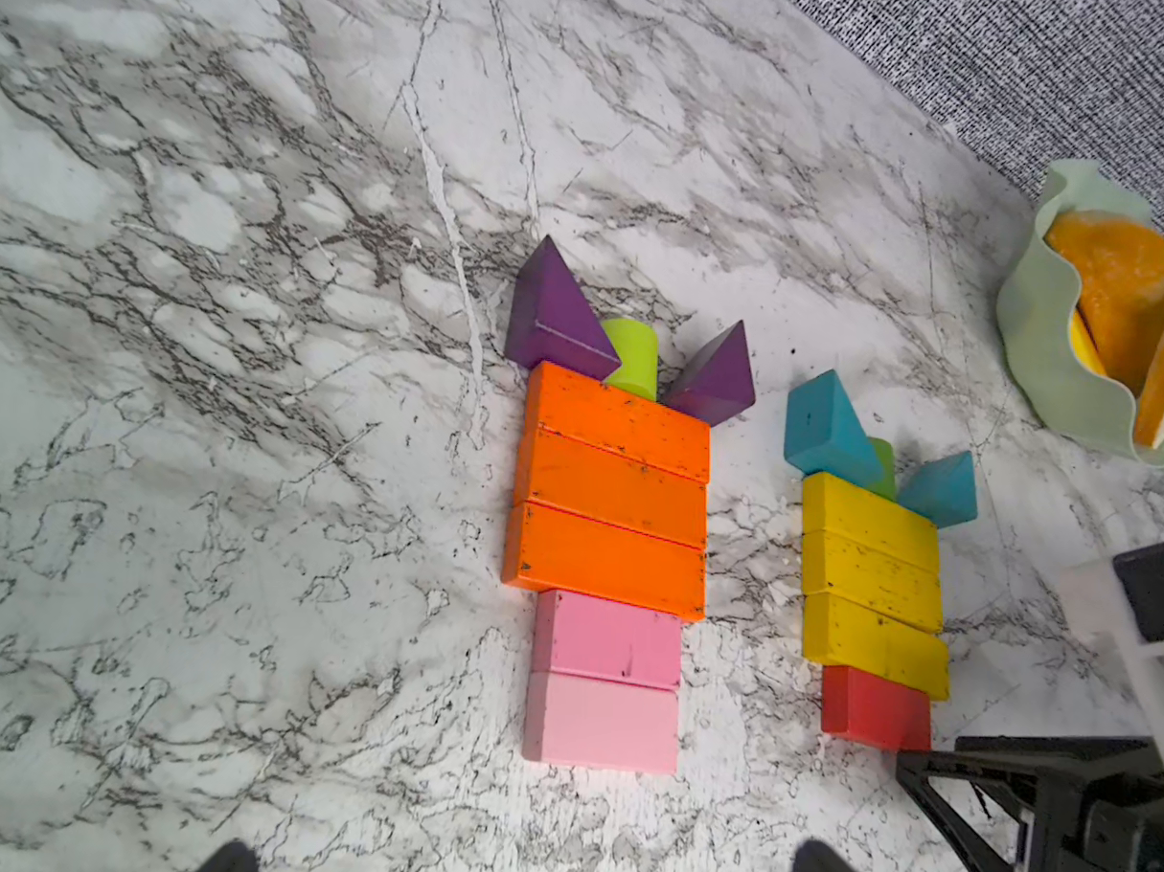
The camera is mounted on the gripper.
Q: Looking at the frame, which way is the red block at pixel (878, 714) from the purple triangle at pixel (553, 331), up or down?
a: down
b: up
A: a
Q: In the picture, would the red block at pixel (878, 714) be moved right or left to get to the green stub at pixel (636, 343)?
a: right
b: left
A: b
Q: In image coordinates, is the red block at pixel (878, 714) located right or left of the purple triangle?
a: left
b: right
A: b
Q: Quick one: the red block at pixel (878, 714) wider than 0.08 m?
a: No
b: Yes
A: a
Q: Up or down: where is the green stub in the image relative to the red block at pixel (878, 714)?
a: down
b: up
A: b
